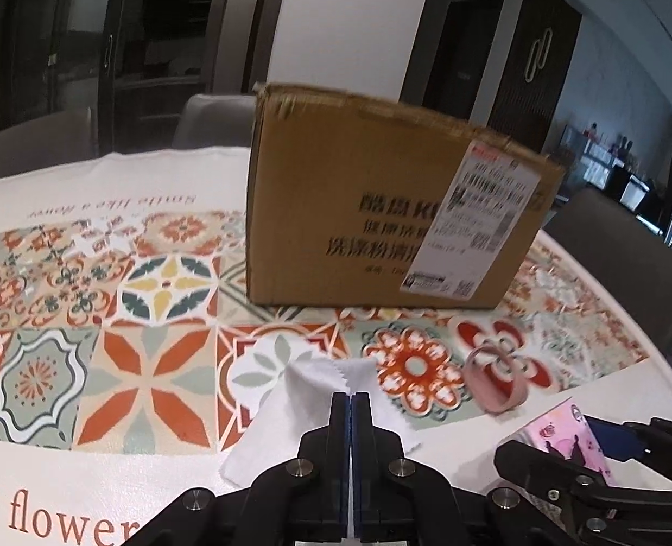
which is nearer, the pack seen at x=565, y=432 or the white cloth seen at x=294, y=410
The pack
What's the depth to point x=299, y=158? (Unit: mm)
183 mm
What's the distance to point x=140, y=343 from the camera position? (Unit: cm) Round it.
20 cm
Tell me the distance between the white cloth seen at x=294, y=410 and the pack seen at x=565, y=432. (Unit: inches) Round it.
6 in
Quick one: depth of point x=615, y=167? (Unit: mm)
2555 mm
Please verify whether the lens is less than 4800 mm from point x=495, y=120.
Yes
